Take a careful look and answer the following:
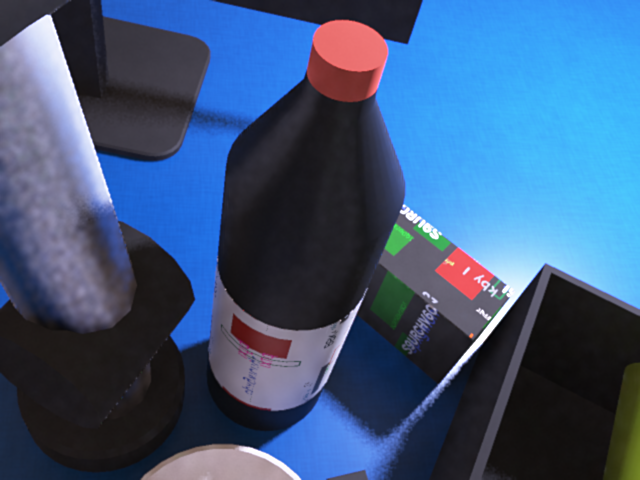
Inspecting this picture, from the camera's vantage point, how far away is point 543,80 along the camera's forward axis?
30.83 inches

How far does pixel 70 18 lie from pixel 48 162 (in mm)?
345

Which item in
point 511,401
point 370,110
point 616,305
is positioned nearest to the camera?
point 370,110

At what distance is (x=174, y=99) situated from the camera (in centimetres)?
65.4

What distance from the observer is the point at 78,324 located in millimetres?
348

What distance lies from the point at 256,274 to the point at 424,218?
325mm

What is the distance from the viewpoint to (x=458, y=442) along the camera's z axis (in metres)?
0.46

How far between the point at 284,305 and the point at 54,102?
0.484ft

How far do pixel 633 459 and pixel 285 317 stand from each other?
0.22 meters

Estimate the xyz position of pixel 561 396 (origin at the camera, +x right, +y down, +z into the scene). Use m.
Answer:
(0.192, 0.124, 0.550)

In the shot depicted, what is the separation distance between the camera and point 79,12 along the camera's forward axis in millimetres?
564

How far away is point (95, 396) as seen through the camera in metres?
0.36

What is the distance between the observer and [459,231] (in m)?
0.63

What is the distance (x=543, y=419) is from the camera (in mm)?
536

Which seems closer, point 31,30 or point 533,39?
point 31,30

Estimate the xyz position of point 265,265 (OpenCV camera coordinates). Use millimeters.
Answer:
(-26, 12, 329)

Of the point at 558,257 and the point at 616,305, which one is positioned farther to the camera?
the point at 558,257
